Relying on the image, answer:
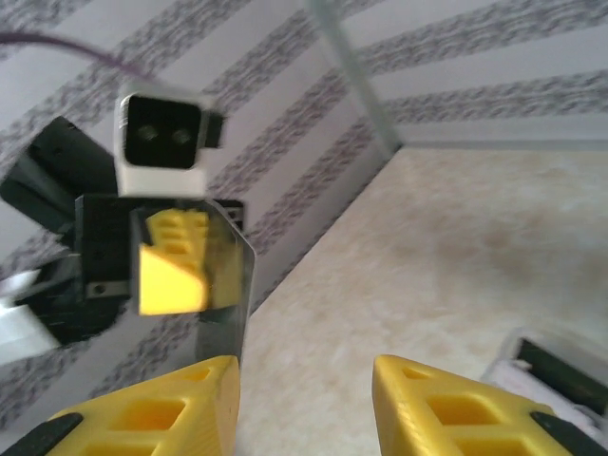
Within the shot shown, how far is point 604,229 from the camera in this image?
465 mm

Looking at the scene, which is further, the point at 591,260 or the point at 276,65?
the point at 276,65

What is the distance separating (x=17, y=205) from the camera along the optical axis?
260 millimetres

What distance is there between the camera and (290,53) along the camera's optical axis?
0.779 m

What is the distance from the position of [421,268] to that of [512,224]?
14.7 cm

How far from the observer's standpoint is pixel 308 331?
63.9 centimetres

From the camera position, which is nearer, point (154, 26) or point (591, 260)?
point (591, 260)

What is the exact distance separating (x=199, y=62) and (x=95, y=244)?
0.581 metres

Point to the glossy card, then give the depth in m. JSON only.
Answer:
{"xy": [226, 328], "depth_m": 0.147}

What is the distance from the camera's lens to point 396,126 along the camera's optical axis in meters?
0.912

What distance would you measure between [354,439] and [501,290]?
268 mm

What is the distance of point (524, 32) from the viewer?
0.552 m

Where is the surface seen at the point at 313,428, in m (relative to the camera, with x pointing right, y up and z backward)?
(0.012, -0.266, -0.501)

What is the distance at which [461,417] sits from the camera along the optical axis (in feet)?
0.235

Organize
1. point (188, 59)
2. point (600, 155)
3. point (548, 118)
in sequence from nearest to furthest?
point (600, 155) → point (548, 118) → point (188, 59)

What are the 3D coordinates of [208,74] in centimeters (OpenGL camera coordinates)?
(-18.0, 29.7, -70.0)

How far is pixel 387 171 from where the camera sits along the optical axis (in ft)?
2.815

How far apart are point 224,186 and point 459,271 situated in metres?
0.466
